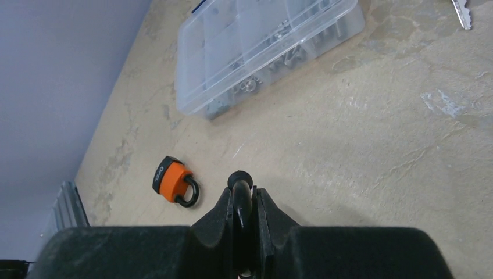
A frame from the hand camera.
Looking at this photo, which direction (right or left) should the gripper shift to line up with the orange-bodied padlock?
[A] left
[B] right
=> [A] left
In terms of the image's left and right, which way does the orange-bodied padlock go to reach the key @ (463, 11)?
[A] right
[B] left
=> [A] right
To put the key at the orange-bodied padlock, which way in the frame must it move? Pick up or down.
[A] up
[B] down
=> [B] down
